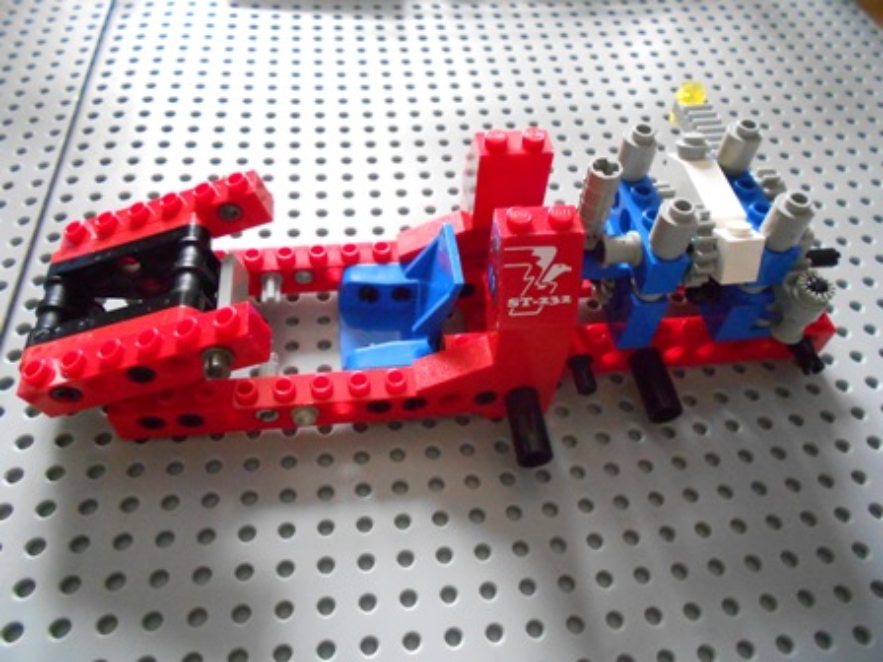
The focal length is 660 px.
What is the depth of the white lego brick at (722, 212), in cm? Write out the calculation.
Edges: (674, 151), (733, 284)
True size ~ 3.2 cm
Size in pixels = sqrt((733 - 674)**2 + (284 - 151)**2) = 145 px
Depth = focal length * true size / size in pixels = 660 * 3.2 / 145 = 14.6 cm
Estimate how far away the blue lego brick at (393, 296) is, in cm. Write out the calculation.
Edges: (450, 224), (343, 368)
True size ~ 4.2 cm
Size in pixels = sqrt((450 - 343)**2 + (368 - 224)**2) = 179 px
Depth = focal length * true size / size in pixels = 660 * 4.2 / 179 = 15.5 cm
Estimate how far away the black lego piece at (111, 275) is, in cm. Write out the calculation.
Edges: (38, 305), (219, 268)
True size ~ 4.1 cm
Size in pixels = sqrt((219 - 38)**2 + (305 - 268)**2) = 185 px
Depth = focal length * true size / size in pixels = 660 * 4.1 / 185 = 14.6 cm
